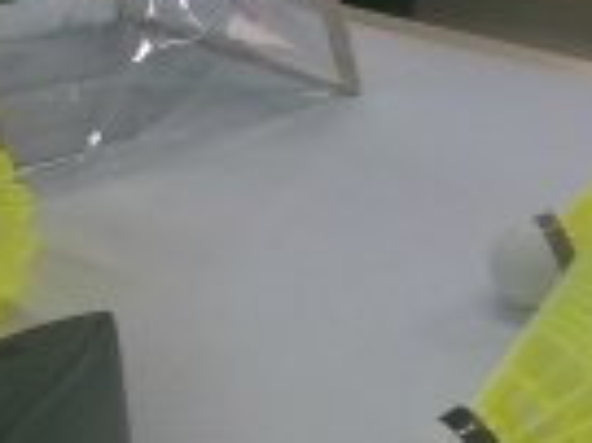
Compared with point [445, 107], is point [528, 41] closer to the camera? no
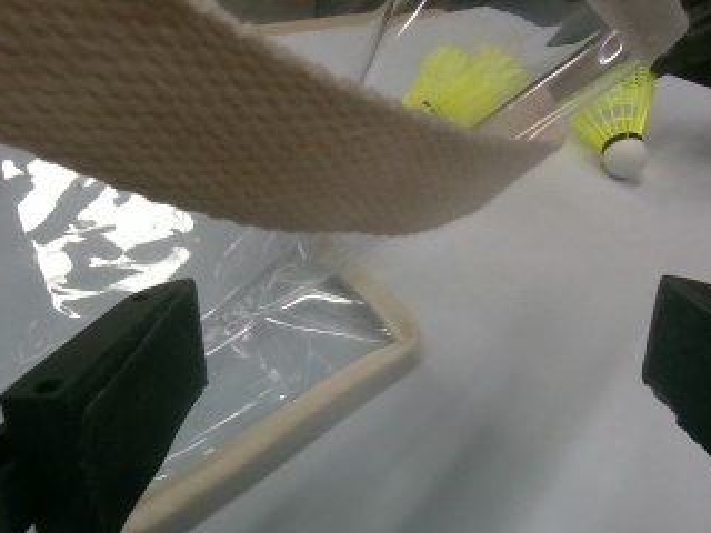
Compared with point [481, 287], is point [587, 398] closer to the camera? yes
